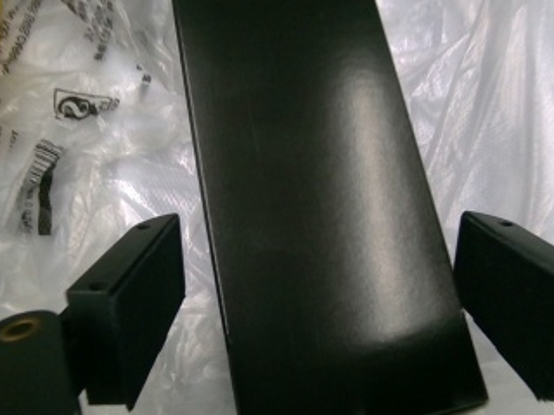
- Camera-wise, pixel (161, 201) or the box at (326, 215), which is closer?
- the box at (326, 215)
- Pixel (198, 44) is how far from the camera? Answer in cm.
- 8.2cm
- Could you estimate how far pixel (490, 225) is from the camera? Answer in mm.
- 77mm
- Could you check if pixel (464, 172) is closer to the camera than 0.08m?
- no
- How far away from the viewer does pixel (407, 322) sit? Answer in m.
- 0.070m
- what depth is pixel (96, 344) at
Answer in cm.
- 6.1cm
